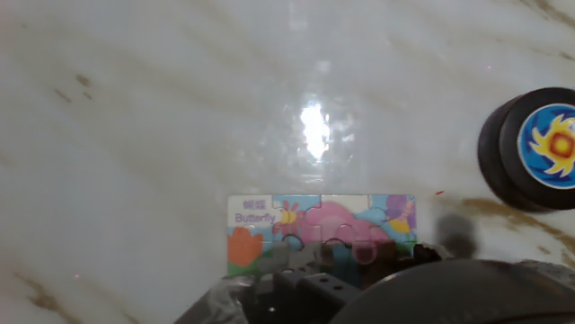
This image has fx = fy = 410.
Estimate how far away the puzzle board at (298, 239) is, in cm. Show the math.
Real size ≈ 12.0 cm
Endpoints: (227, 239), (416, 241)
Size in pixels = √((416 - 227)² + (241 - 239)²) = 189 px
Distance = focal length × real size / size in pixels = 410 × 12.0 / 189 = 26.0 cm
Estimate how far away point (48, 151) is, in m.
0.266
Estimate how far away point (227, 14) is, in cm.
27.3
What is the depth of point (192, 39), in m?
0.272
